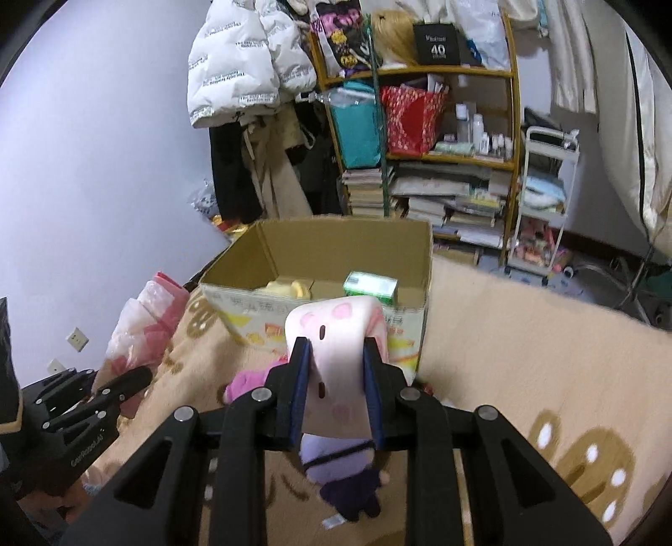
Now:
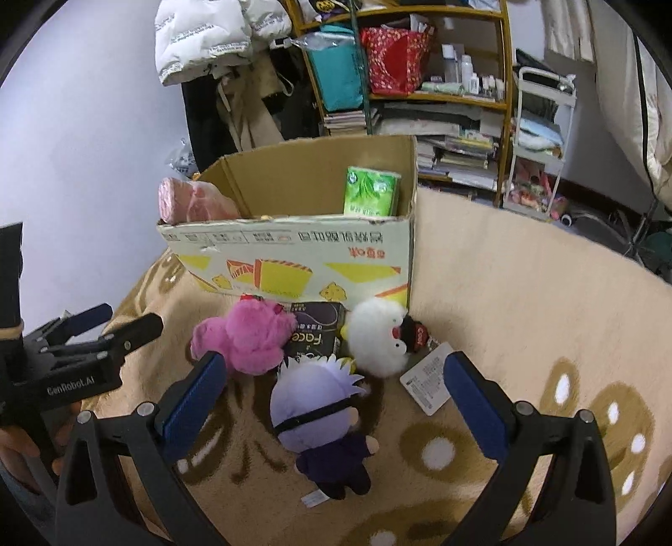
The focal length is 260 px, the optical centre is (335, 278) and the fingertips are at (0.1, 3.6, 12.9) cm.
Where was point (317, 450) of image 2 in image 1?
[339, 482]
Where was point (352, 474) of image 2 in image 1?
[366, 501]
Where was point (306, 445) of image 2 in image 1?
[332, 477]
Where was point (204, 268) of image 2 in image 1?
[242, 326]
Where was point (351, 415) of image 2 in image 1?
[369, 454]
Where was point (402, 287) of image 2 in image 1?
[414, 355]
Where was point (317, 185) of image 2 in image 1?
[342, 258]
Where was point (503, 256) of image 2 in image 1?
[502, 324]
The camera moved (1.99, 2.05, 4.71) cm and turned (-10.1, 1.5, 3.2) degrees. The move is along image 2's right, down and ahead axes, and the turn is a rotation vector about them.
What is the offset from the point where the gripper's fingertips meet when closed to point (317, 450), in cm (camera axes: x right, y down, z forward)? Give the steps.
Same point in image 1: (339, 482)
Lens distortion: too large to triangulate
Depth ~ 14.4 cm
Right of the camera ~ -1.2 cm
Down from the camera ~ 11.4 cm
Offset = (right, down, depth) - fingertips = (-1.2, 11.4, 14.4) - (0.1, 3.6, 12.9) = (-1.3, 7.8, 1.5) cm
If I closed now, would that point be between the fingertips? no
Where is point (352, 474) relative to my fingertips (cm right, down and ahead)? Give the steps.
Same point in image 1: (366, 501)
Lens distortion: too large to triangulate
Depth ~ 13.6 cm
Right of the camera ~ 1.1 cm
Down from the camera ~ 13.0 cm
Offset = (right, down, depth) - fingertips = (1.1, 13.0, 13.6) - (0.1, 3.6, 12.9) = (1.0, 9.4, 0.7) cm
If I closed now, would that point be between the fingertips? no
